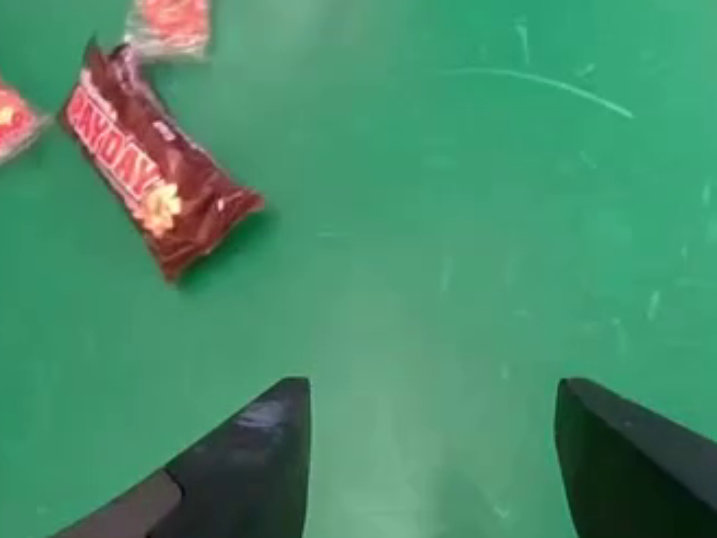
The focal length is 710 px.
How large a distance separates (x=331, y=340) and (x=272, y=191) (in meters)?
0.060

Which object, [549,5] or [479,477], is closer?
[479,477]

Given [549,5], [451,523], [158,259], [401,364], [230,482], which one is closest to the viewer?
[230,482]

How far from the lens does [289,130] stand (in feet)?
0.843

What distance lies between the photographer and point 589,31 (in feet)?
0.823

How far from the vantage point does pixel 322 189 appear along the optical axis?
244 millimetres

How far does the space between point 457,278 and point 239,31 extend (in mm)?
137

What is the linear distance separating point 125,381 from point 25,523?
0.050 metres

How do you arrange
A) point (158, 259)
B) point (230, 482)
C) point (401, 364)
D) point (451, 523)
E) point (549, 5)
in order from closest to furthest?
point (230, 482) → point (451, 523) → point (401, 364) → point (158, 259) → point (549, 5)

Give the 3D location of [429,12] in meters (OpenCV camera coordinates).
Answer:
(0.027, -0.096, 0.269)

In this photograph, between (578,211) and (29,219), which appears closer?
(578,211)

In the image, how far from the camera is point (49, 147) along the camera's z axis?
0.274 m

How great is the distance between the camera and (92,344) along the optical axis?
235 mm

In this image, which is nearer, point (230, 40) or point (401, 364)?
point (401, 364)

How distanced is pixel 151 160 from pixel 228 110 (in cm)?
4.4

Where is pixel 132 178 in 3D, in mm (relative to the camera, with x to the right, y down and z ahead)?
(-73, -29, 236)

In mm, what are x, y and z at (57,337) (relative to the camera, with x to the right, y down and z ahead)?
(-99, 23, 238)

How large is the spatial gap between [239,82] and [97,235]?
77 millimetres

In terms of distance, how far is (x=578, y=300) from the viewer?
0.688 ft

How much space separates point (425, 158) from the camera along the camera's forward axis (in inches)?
9.50

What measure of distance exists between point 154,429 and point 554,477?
0.119m

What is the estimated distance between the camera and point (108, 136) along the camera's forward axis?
0.245 m

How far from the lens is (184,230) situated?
22.9 cm
